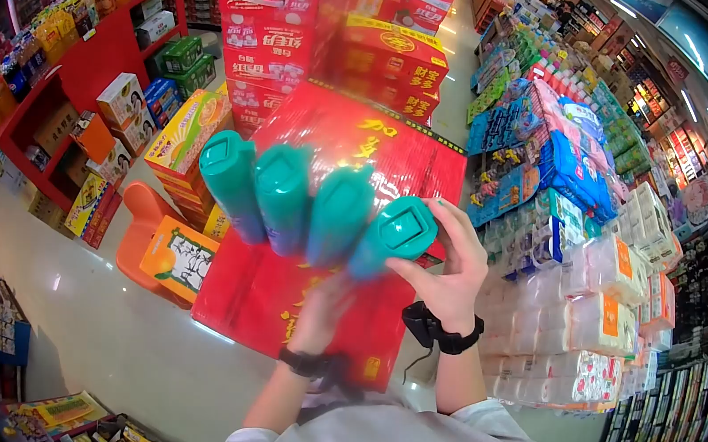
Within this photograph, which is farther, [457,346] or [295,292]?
[295,292]

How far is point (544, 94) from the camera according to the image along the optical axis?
132.2 cm

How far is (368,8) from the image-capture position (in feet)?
3.295

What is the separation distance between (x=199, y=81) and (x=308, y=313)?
208.2cm

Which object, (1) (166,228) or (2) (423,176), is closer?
(2) (423,176)

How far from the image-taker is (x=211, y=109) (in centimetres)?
80.1

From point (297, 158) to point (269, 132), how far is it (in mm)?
83

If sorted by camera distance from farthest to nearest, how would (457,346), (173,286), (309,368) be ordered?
(173,286) > (309,368) > (457,346)

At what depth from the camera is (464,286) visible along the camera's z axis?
0.816 ft

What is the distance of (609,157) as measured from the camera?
114.3cm

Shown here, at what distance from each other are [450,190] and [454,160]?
0.246ft

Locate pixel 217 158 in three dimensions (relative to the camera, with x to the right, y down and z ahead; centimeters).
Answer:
(-14.5, -6.6, 25.7)

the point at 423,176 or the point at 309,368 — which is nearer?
the point at 309,368

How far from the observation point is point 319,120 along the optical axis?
494mm

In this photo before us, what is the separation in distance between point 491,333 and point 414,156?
0.940 meters

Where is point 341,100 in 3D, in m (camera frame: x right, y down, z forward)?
(-0.026, -0.248, 0.524)

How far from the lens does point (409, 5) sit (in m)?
1.113

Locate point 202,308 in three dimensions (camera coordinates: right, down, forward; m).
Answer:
(-0.285, 0.164, 0.436)

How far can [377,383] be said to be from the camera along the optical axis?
0.446 m

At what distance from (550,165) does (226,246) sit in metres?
1.429

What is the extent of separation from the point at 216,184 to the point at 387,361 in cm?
43.7

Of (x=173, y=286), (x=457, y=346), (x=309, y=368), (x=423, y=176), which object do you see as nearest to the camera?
(x=457, y=346)

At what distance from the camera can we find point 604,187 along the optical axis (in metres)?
1.034
